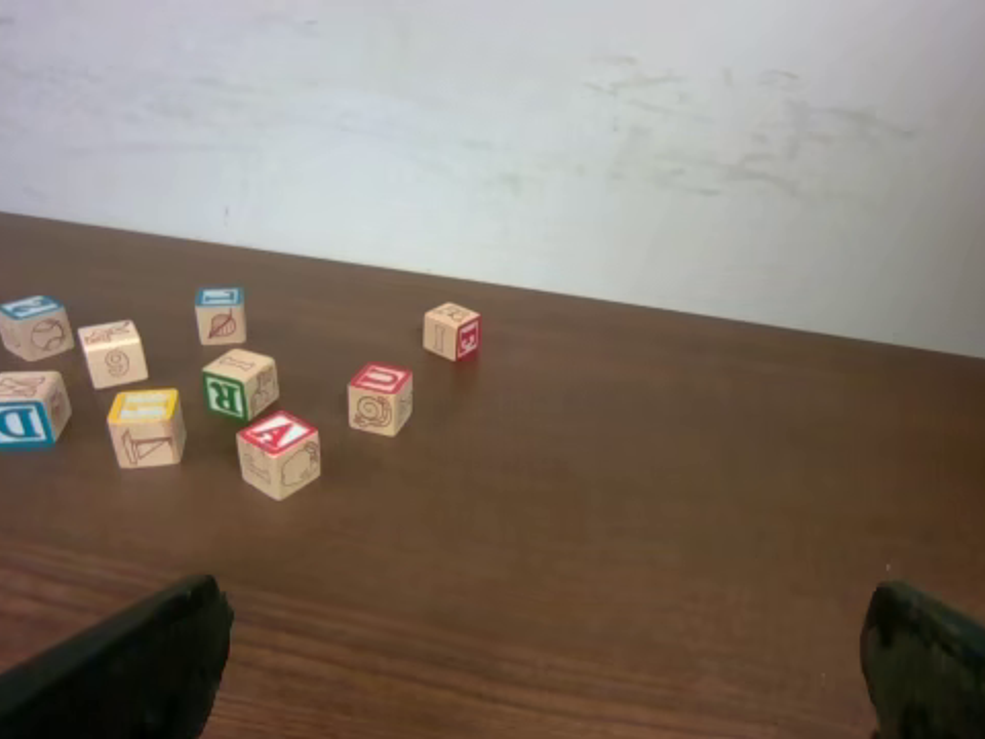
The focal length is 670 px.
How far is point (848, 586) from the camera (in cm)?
34.5
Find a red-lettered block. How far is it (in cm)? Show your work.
Pixel: (380, 399)
Edges: (379, 364), (379, 434)
Size in pixels = 434 − 364 = 70 px
True size ≈ 4.3 cm
Depth = focal length × true size ÷ size in pixels = 670 × 4.3 ÷ 70 = 41.2 cm
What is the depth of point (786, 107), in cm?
53.7
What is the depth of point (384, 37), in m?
0.541
